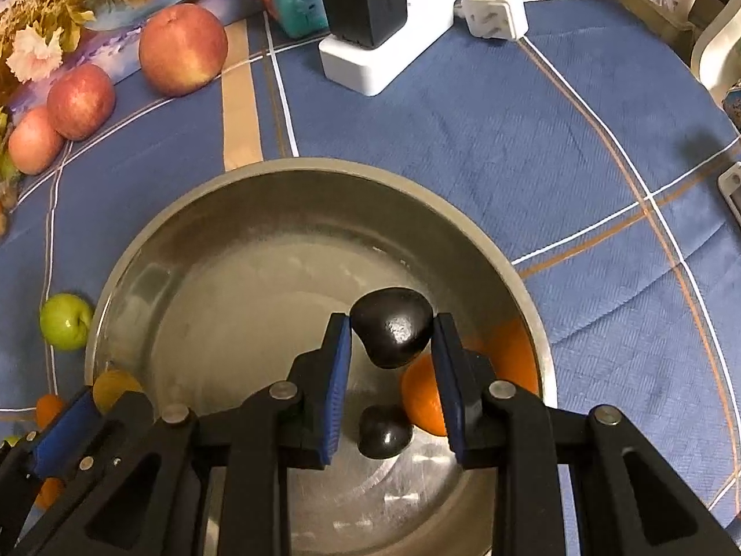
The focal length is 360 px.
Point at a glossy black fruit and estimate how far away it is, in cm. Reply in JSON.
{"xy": [393, 319], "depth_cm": 11.0}
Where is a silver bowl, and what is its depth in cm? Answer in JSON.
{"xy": [232, 283], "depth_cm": 17.8}
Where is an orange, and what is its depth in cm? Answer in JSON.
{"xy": [419, 385], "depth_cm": 13.0}
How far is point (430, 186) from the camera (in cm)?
19.5
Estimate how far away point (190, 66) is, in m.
0.216
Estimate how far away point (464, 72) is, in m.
0.230
